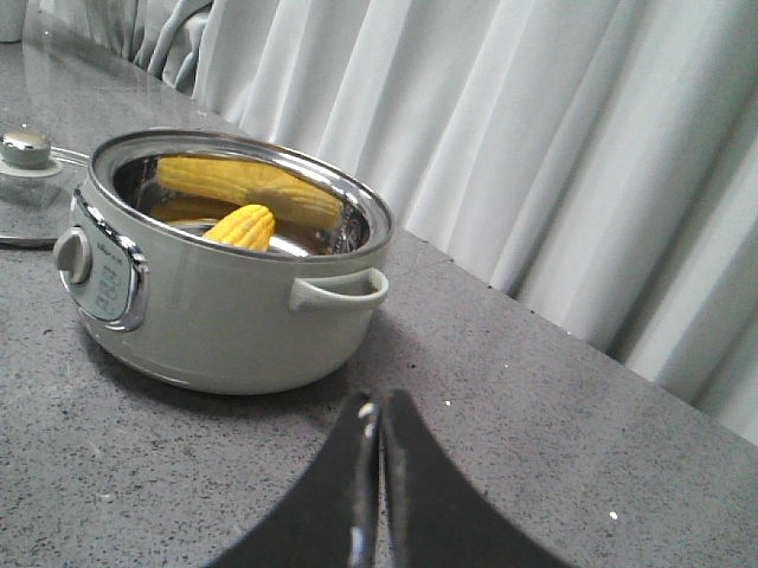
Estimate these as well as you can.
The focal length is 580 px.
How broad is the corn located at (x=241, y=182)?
Roughly 4.0 cm.

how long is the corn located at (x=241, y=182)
Roughly 16.1 cm.

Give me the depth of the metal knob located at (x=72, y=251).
Roughly 38.7 cm.

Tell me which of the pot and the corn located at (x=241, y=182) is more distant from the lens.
The corn.

